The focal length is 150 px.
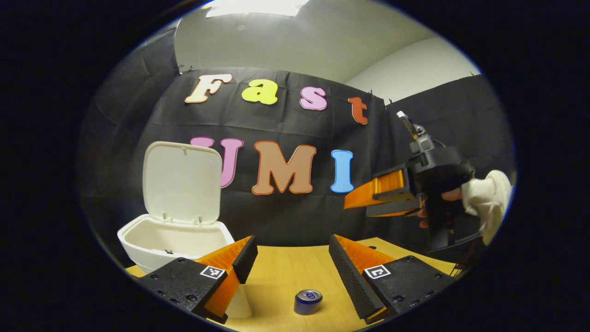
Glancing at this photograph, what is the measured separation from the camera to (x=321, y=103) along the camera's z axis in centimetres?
83.1

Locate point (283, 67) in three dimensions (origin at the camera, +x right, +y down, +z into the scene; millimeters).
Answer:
(-164, -1669, 1660)

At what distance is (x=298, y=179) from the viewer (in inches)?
28.84

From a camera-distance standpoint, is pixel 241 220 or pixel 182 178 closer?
pixel 182 178

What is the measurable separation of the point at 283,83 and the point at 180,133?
2.400ft

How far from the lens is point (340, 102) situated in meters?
0.873

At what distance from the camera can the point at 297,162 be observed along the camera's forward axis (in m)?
0.739

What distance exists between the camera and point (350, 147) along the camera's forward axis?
31.91 inches

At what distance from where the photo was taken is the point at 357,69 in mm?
1498

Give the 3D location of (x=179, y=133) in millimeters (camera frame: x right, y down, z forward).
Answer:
(-641, -216, 602)

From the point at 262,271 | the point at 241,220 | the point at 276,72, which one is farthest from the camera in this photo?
the point at 276,72

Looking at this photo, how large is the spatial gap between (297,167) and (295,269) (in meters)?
0.540

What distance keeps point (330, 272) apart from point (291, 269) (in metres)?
0.151

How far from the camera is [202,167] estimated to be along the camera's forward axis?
10.27 inches

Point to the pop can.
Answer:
(308, 301)

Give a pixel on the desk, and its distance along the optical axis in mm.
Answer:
(286, 276), 380 mm

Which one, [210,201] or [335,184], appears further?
[335,184]

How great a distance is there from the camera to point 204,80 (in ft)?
2.278

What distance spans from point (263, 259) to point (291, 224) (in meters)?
0.267
